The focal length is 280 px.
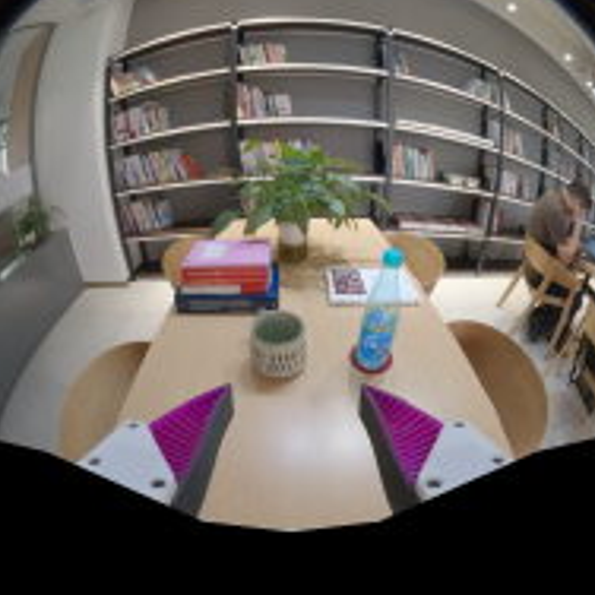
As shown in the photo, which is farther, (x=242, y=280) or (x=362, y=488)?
(x=242, y=280)

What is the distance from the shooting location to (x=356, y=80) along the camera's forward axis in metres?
1.612

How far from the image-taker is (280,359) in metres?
0.453

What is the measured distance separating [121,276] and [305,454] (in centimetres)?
242.1

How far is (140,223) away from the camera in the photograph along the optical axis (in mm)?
2081

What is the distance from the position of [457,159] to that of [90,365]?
278.1 centimetres

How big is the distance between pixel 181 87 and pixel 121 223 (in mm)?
1271

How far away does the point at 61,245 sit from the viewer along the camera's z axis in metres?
1.724

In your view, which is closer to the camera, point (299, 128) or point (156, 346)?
point (156, 346)

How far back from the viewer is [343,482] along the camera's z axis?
32.2 cm

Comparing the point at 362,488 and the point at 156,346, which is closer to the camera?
the point at 362,488

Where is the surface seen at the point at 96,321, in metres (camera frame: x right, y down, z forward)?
(-1.587, 0.215, 1.759)

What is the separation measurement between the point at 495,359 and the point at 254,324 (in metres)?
0.635

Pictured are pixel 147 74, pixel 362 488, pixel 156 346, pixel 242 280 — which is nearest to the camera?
pixel 362 488

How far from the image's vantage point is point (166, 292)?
212.0cm

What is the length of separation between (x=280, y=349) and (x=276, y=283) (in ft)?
0.863

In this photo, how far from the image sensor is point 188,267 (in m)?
0.606

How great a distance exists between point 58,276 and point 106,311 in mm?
610

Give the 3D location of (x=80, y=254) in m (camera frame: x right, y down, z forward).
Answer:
(-2.035, -0.365, 1.972)

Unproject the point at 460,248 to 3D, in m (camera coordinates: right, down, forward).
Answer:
(1.670, -0.476, 2.442)

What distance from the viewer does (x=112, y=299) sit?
202.0cm

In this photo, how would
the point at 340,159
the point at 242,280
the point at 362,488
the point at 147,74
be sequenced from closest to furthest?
the point at 362,488, the point at 242,280, the point at 340,159, the point at 147,74

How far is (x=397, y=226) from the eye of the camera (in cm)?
207.3
